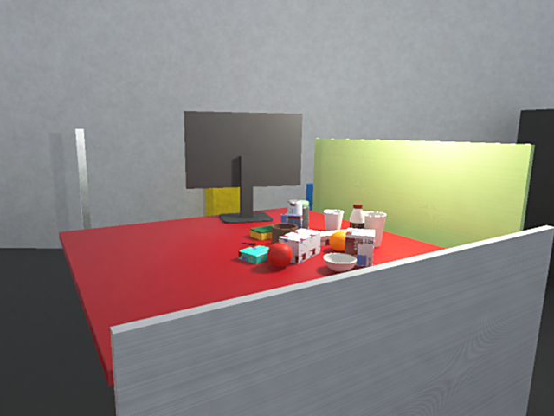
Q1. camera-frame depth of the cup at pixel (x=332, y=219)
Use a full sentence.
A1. From where the picture was taken, the cup at pixel (x=332, y=219) is about 1.48 m away.

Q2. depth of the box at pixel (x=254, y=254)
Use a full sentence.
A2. From where the picture was taken, the box at pixel (x=254, y=254) is about 1.15 m away.

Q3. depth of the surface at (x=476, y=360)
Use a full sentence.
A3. From where the picture was taken, the surface at (x=476, y=360) is about 0.97 m away.

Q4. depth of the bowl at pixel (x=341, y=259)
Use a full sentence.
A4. From where the picture was taken, the bowl at pixel (x=341, y=259) is about 1.15 m away.

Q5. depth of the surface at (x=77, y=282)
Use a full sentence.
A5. From where the picture was taken, the surface at (x=77, y=282) is about 0.98 m away.

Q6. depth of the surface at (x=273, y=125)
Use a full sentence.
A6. From where the picture was taken, the surface at (x=273, y=125) is about 1.71 m away.

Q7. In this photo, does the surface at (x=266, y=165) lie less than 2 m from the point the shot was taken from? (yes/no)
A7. Yes

